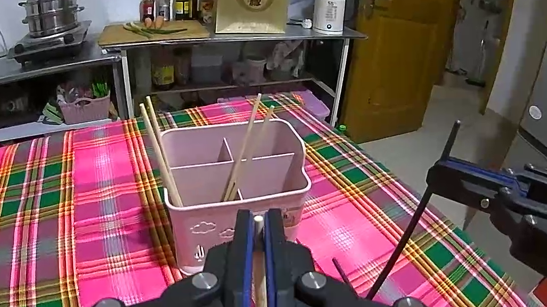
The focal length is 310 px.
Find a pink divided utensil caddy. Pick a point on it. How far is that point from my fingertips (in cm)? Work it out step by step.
Where the fingertips would meet: at (256, 219), depth ≈ 13.1 cm
Pink divided utensil caddy: at (200, 154), depth ≈ 35.9 cm
Ahead = object depth - fingertip depth = 35.9 - 13.1 = 22.8 cm
Right of the fingertips ≈ -6.5 cm
Down from the fingertips ≈ -1.6 cm
Total distance = sqrt(ahead^2 + right^2 + down^2) = sqrt(22.8^2 + (-6.5)^2 + (-1.6)^2) = 23.8 cm
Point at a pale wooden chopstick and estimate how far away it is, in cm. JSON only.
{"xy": [169, 181], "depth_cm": 29.3}
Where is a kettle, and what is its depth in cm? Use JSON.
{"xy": [330, 0], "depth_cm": 125.7}
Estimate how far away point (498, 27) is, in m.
2.915
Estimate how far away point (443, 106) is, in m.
2.594
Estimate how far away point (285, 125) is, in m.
0.361
